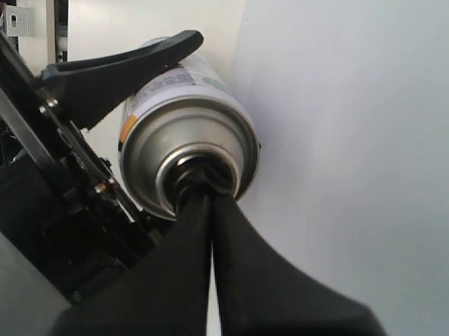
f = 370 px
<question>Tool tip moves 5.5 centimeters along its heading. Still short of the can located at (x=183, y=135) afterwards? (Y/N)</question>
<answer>N</answer>
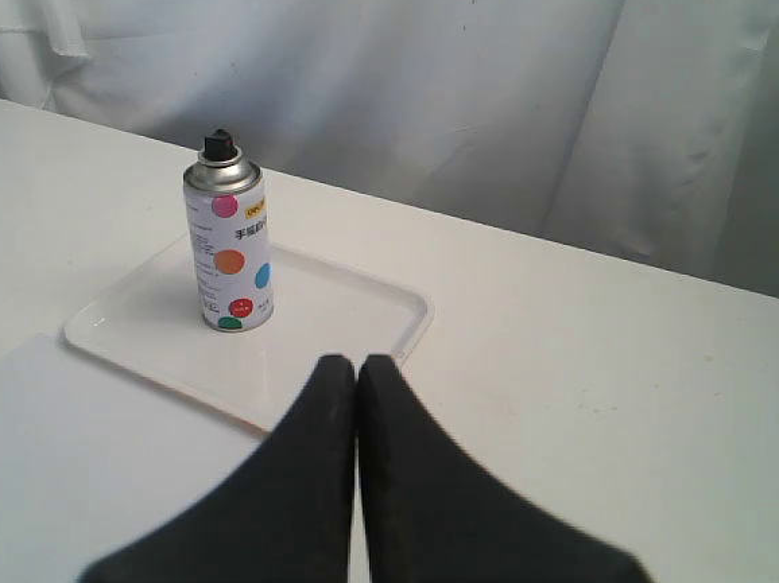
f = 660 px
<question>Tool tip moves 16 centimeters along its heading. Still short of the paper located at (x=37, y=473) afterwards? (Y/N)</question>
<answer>Y</answer>
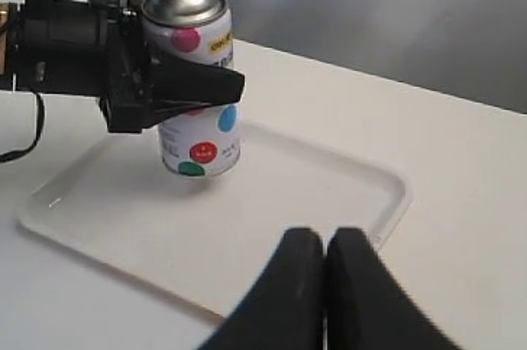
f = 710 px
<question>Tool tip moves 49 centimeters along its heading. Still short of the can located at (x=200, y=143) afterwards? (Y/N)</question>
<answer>N</answer>
